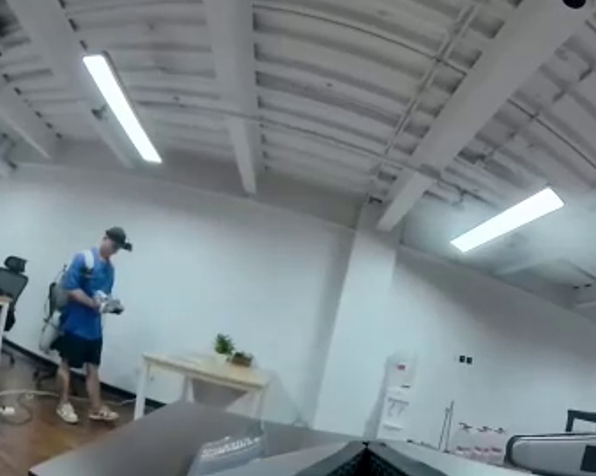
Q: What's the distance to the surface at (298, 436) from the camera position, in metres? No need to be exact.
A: 0.86 m.
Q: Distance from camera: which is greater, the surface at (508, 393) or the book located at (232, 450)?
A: The surface at (508, 393).
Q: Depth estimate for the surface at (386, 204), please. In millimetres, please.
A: 3046 mm.
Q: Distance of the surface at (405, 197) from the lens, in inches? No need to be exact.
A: 95 in.
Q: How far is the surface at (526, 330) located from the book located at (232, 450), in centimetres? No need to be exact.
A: 425 cm.
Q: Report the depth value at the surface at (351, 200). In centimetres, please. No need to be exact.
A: 341 cm.
